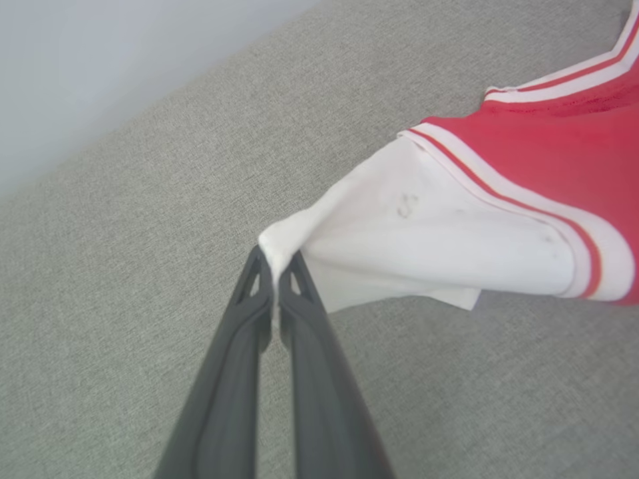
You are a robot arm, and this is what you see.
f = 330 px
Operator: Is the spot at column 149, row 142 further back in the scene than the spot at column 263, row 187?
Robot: Yep.
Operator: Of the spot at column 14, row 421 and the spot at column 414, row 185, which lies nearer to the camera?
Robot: The spot at column 414, row 185.
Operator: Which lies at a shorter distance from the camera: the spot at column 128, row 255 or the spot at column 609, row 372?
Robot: The spot at column 609, row 372.
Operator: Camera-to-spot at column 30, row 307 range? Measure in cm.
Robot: 20.6 centimetres.
